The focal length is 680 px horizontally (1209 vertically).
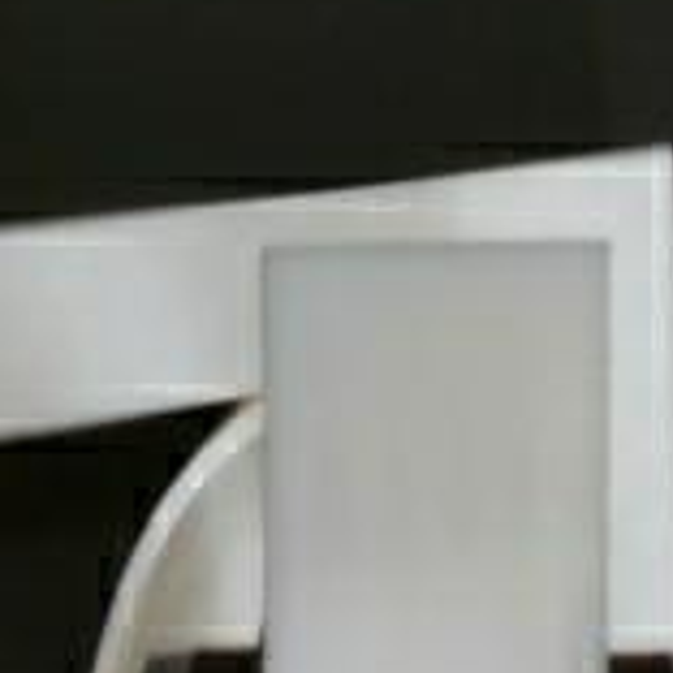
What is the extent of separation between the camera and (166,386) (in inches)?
4.95

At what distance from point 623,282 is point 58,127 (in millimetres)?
120

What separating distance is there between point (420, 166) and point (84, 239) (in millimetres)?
72

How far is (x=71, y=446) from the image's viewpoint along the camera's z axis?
158 mm

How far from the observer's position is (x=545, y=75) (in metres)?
0.156

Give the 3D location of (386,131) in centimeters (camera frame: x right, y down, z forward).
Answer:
(1.1, -2.6, 15.5)

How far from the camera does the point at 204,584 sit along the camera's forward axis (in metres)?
0.149

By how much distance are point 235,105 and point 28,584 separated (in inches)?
3.02

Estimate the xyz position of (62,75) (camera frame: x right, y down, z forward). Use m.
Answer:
(-0.059, -0.032, 0.153)

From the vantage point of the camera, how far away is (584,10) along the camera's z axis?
0.508ft

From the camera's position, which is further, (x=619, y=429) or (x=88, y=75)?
(x=88, y=75)

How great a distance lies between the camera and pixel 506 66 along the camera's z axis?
0.155 meters

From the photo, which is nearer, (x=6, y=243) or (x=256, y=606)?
(x=6, y=243)

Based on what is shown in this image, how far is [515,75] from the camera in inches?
6.12

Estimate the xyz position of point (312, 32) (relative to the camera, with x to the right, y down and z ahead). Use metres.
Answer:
(-0.005, -0.038, 0.154)

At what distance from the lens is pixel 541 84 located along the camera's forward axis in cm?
15.6

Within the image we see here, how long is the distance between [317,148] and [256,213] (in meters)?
0.035

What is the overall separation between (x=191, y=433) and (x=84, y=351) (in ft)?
0.120

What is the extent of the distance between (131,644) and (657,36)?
13.8cm

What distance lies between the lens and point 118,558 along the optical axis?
6.29 inches
